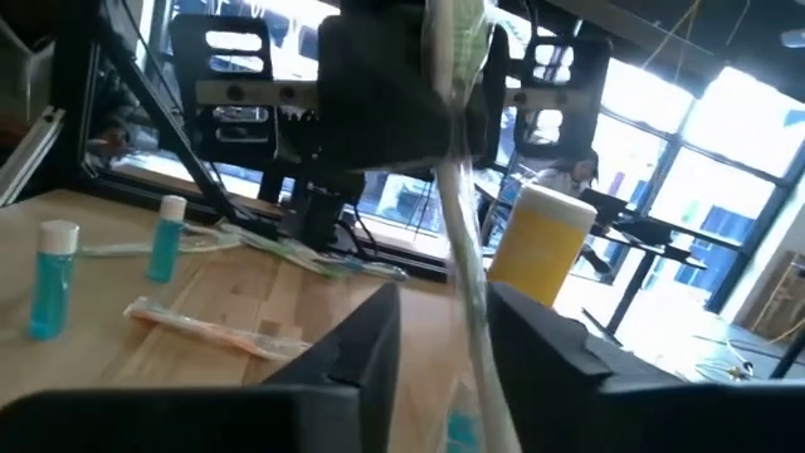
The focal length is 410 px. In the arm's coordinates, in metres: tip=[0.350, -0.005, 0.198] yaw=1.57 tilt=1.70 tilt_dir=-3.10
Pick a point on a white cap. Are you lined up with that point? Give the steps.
White cap: pixel (57, 243)
Spot straight below the gripper: (449, 294)
Error right in the picture ≈ -0.249 m
Error up in the picture ≈ 0.186 m
Picture right, in the arm's axes = (cos(yaw), sin(yaw)) = (cos(1.57), sin(1.57)) = (0.001, 1.000)
Picture up, in the arm's axes = (-sin(yaw), cos(yaw)) = (-1.000, 0.001)
Move = error right * picture right + error up * picture up = -0.249 * (0.001, 1.000) + 0.186 * (-1.000, 0.001) = (-0.186, -0.249) m
Target = tip + move = (0.350, -0.005) + (-0.186, -0.249) = (0.164, -0.254) m
Length of the move = sqrt((-0.186)^2 + (-0.249)^2) = 0.311 m
Lined up (within 0.02 m)? 0.311 >= 0.02, so no
